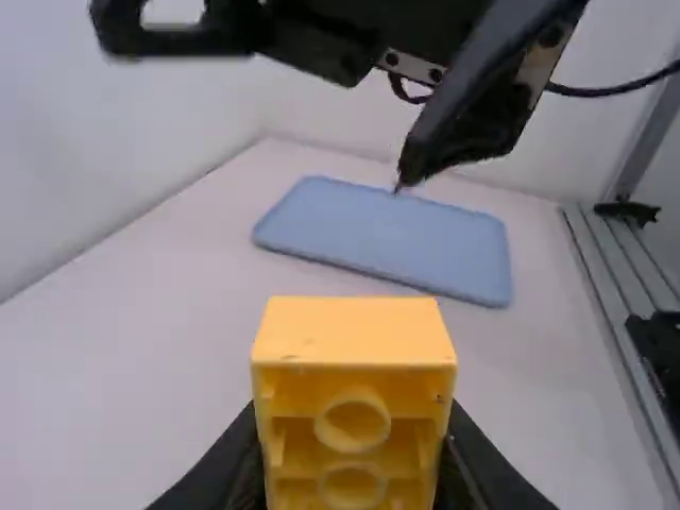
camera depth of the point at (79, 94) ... 494 millimeters
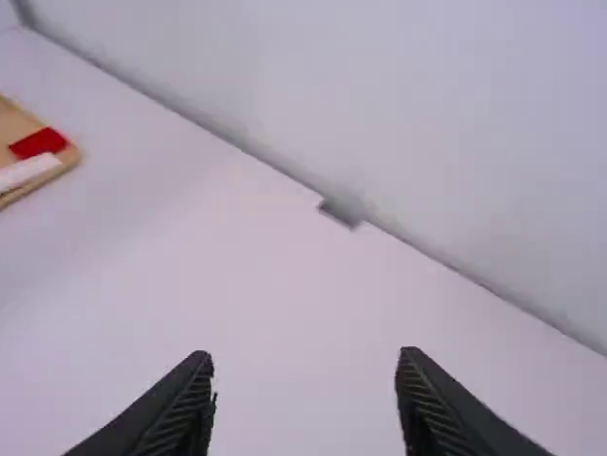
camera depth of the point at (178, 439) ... 80 millimeters
